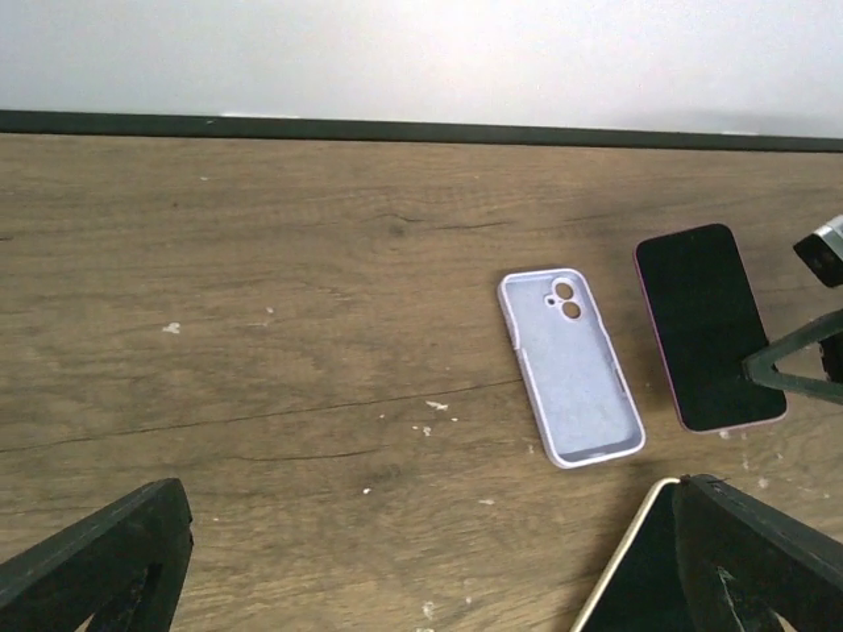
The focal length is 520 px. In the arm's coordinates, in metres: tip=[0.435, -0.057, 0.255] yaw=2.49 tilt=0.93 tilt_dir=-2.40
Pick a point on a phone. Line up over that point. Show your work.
Phone: at (694, 283)
Going straight down, the gripper lands at: (337, 562)
Gap right in the picture ≈ 0.239 m
Gap up in the picture ≈ 0.180 m
Picture right, in the arm's axes = (cos(yaw), sin(yaw)) = (cos(2.49), sin(2.49)) = (-0.795, 0.606)
Picture up, in the arm's axes = (-sin(yaw), cos(yaw)) = (-0.606, -0.795)
Move = gap right × picture right + gap up × picture up = 0.239 × (-0.795, 0.606) + 0.180 × (-0.606, -0.795) = (-0.299, 0.002) m
New position = tip + move = (0.435, -0.057) + (-0.299, 0.002) = (0.136, -0.055) m
Distance to move = √((-0.299)² + 0.002²) = 0.299 m
Lined up already (within 0.02 m)? 0.299 ≥ 0.02, so no
